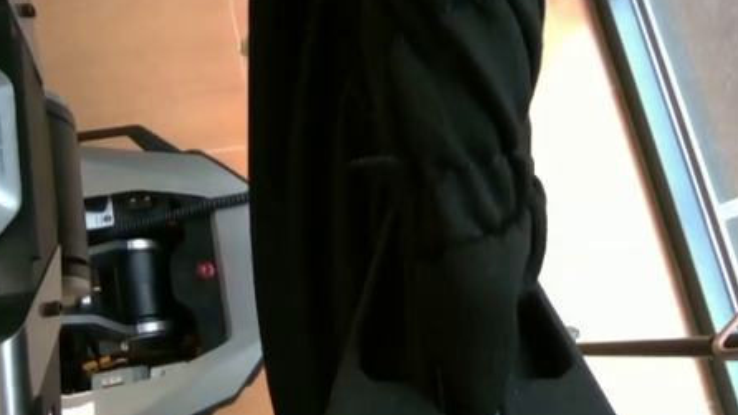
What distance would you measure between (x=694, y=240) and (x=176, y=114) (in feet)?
4.06

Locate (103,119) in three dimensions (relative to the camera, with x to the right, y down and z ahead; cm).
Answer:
(-59.1, -19.5, 123.4)

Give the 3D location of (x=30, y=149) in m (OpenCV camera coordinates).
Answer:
(-0.229, -0.039, 0.375)

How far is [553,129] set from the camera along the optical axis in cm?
131.4

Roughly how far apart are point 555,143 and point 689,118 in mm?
329

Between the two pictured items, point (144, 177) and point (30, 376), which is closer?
point (30, 376)

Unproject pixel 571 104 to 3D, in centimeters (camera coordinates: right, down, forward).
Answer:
(51.3, -26.0, 133.5)

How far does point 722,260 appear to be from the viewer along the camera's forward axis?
47.12 inches

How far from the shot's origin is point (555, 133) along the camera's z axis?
1312 millimetres

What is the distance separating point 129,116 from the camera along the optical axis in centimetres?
124.2

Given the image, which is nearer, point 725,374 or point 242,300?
point 242,300

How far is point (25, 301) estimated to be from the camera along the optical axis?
346 mm

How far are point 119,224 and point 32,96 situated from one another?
24.70 inches

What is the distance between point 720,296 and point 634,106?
0.51 metres

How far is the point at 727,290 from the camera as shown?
118.3cm

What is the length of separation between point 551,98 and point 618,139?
197 millimetres

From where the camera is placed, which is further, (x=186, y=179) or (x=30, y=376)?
(x=186, y=179)

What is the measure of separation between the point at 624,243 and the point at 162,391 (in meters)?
1.04

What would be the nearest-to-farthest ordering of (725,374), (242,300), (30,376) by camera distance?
(30,376)
(242,300)
(725,374)

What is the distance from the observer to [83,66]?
1.26m

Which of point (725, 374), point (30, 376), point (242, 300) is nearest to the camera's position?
point (30, 376)

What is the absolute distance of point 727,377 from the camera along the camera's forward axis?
1.14m

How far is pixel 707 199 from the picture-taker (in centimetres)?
122.8
